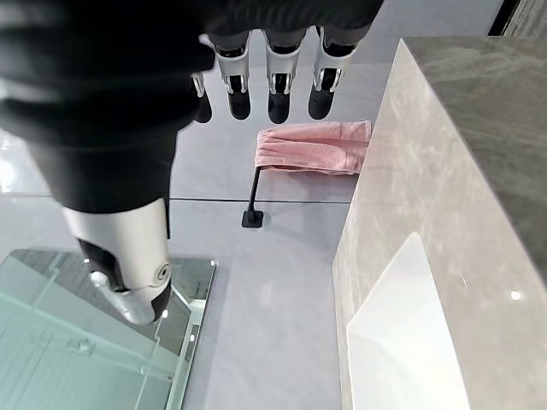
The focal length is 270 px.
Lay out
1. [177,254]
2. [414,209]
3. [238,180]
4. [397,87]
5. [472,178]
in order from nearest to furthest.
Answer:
[472,178]
[414,209]
[397,87]
[177,254]
[238,180]

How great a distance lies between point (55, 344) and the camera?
60.5 cm

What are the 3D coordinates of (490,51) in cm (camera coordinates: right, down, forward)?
(18.3, -13.2, 21.5)

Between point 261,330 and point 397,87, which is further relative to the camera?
point 261,330

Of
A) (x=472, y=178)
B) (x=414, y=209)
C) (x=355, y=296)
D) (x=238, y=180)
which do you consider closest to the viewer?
(x=472, y=178)

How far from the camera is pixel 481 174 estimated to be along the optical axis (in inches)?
5.11

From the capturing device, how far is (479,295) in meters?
0.128

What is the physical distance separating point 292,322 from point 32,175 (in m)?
1.070

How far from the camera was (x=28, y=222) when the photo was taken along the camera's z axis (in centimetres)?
84.7

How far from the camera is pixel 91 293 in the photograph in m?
0.680

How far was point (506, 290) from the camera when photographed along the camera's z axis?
0.111 m

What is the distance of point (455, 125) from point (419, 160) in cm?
4.7

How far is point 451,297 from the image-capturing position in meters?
0.151

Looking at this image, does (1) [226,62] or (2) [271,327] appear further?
(2) [271,327]

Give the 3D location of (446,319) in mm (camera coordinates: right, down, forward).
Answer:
(106, 58, 155)

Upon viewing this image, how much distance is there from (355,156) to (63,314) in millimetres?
912

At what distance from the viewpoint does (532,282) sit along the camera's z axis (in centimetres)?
9.8

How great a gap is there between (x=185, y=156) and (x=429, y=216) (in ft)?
3.166

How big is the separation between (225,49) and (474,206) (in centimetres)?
14.2

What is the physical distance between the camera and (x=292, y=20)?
6.7cm

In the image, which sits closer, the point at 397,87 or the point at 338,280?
the point at 397,87

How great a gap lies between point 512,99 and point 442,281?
0.408ft

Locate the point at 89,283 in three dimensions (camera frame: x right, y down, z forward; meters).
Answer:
(-0.445, 0.171, 0.700)
